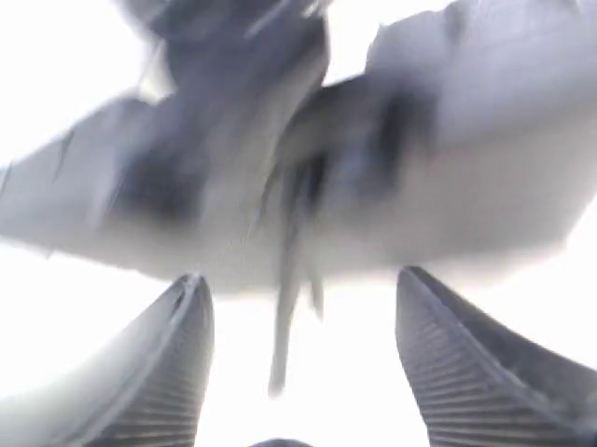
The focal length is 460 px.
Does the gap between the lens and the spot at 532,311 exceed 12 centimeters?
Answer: yes
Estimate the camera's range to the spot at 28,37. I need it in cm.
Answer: Somewhere near 43.0 centimeters.
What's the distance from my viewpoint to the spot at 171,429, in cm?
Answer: Depth: 9.2 centimeters.
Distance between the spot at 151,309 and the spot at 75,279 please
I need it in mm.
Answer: Just about 398 millimeters.
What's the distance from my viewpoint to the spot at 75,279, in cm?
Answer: 44.4 centimeters from the camera.
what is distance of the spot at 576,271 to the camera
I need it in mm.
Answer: 292 millimeters from the camera.
